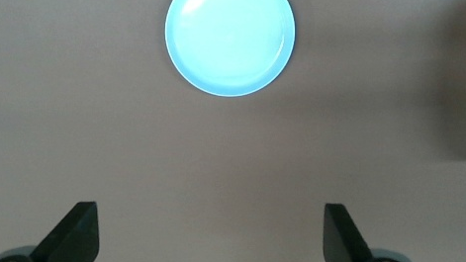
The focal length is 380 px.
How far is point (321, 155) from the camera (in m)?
0.60
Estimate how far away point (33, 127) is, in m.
0.59
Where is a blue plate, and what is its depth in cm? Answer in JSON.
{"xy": [230, 24], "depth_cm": 56.0}
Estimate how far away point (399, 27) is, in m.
0.57
